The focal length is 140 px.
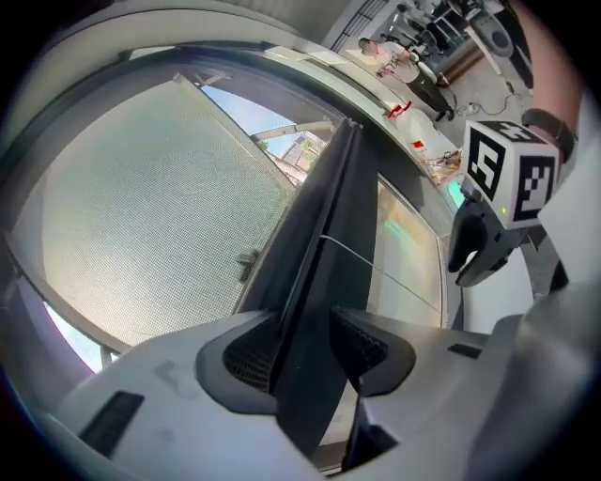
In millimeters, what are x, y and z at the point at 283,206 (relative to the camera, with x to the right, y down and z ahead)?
(-86, -148, 605)

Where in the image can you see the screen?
[159,207]

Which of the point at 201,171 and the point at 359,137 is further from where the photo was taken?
the point at 201,171

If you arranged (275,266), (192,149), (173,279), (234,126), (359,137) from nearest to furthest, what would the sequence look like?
1. (275,266)
2. (359,137)
3. (173,279)
4. (192,149)
5. (234,126)

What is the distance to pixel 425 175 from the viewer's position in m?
0.367

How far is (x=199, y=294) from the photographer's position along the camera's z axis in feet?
1.114

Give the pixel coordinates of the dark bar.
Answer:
(324, 235)

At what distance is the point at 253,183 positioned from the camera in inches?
20.10

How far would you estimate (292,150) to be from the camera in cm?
48.0

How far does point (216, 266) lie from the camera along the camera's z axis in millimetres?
387

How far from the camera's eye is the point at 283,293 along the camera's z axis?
0.327 feet

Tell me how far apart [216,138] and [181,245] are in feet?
1.305

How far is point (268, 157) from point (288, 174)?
0.357 ft

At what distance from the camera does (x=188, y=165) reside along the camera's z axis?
34.2 centimetres

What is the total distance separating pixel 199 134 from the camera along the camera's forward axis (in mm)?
361

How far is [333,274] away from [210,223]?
419mm

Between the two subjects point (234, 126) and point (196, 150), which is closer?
point (196, 150)

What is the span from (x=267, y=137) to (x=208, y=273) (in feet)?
1.667

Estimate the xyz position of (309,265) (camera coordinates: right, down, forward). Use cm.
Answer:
(0.5, 2.0, 11.0)
